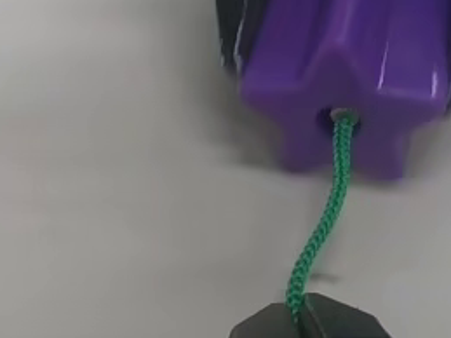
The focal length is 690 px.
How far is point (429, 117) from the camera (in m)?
0.106
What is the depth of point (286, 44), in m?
0.109
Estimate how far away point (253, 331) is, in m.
0.080
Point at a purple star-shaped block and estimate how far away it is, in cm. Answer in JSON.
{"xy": [352, 35], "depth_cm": 10.0}
